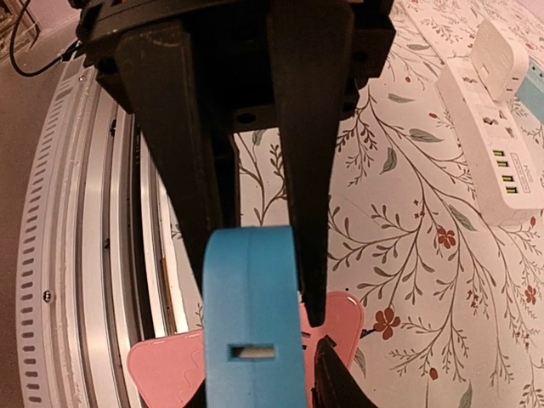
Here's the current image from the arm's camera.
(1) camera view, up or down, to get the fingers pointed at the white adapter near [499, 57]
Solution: up
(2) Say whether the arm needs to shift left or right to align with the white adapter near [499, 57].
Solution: right
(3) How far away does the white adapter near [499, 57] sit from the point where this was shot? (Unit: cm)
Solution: 16.4 centimeters
